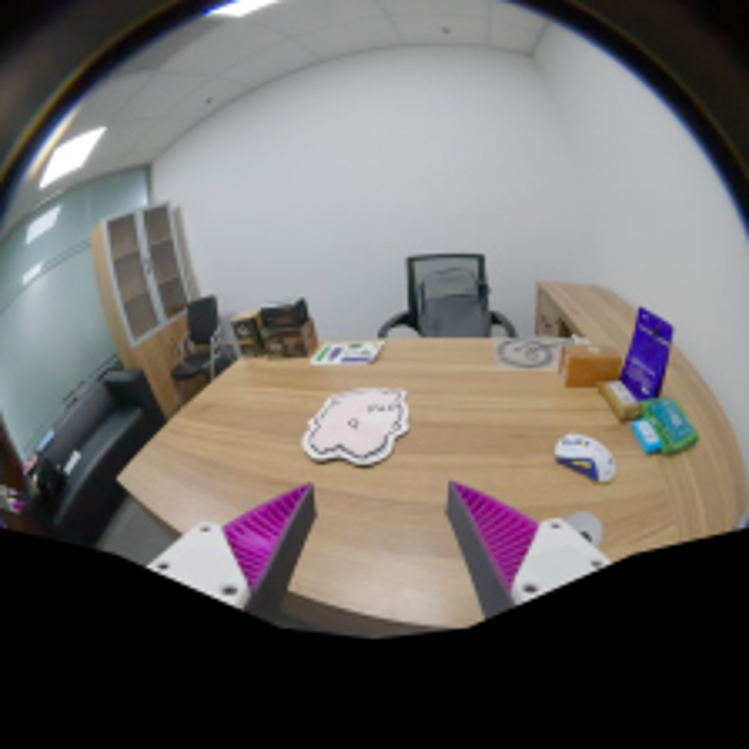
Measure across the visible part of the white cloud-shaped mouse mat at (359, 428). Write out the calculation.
Physical size ≈ 18.7 cm
Edges: (309, 428), (406, 428)
Size in pixels = 406 − 309 = 97 px
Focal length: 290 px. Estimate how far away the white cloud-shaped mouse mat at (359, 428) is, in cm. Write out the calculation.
Distance from the camera = focal length × physical size / size in pixels = 290 × 18.7 / 97 = 55.9 cm
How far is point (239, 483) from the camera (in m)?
0.452
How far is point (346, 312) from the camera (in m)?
2.099
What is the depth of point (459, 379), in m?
0.646
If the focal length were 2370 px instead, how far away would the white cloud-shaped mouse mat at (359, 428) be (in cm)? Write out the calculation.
Distance from the camera = focal length × physical size / size in pixels = 2370 × 18.7 / 97 = 456.9 cm
